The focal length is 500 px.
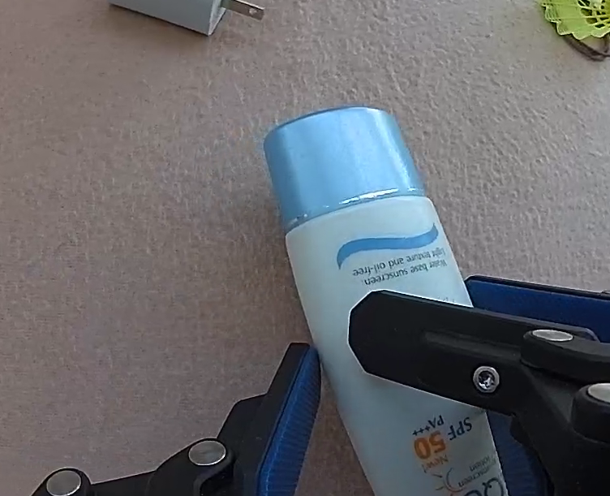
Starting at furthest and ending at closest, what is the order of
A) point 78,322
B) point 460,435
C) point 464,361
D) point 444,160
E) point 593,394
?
point 444,160
point 78,322
point 460,435
point 464,361
point 593,394

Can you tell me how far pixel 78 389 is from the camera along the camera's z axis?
13.0 centimetres

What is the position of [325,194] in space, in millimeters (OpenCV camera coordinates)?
(5, -13, 120)

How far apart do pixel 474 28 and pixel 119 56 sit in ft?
0.514

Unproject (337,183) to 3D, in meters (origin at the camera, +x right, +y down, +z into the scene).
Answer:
(0.008, -0.015, 0.120)

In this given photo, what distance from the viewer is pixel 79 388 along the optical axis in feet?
0.428

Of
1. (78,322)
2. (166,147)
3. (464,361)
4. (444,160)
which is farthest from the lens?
(444,160)

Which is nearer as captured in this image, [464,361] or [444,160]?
[464,361]

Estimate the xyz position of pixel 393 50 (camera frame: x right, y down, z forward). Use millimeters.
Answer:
(34, -81, 191)

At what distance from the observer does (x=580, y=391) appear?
58mm

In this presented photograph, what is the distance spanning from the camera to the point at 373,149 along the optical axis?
0.123m

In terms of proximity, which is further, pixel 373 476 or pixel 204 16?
pixel 204 16

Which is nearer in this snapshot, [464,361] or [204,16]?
[464,361]

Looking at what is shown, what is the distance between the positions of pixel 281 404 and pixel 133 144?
101 mm

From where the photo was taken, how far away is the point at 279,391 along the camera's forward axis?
0.102 meters

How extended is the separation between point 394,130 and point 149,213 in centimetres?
7.8

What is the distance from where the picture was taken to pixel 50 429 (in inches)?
4.91

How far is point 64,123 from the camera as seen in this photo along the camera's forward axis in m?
0.151

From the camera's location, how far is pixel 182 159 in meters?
0.157

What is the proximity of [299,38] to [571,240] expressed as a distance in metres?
0.137

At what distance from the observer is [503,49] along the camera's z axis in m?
0.207

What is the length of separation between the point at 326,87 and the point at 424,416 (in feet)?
0.401

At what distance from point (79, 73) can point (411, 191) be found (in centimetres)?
12.3
